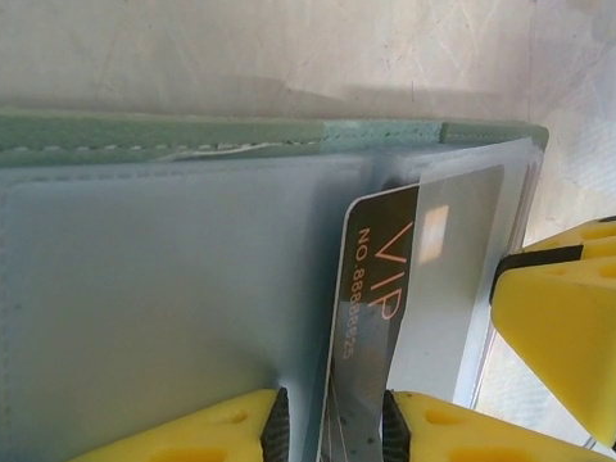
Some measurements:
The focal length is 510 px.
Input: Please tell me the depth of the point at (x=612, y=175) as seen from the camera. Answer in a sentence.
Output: In this image, the depth of the point at (x=612, y=175) is roughly 238 millimeters.
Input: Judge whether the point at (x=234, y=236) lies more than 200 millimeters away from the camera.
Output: no
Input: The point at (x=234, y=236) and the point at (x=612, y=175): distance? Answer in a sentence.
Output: The distance from the point at (x=234, y=236) to the point at (x=612, y=175) is 227 millimeters.
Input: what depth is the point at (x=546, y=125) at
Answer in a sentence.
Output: The point at (x=546, y=125) is at a depth of 158 millimeters.
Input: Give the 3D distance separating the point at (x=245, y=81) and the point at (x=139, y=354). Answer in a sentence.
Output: The point at (x=139, y=354) lies at a distance from the point at (x=245, y=81) of about 43 millimeters.
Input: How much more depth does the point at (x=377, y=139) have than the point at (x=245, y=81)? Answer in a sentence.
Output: The depth of the point at (x=377, y=139) exceeds that of the point at (x=245, y=81) by 25 millimeters.
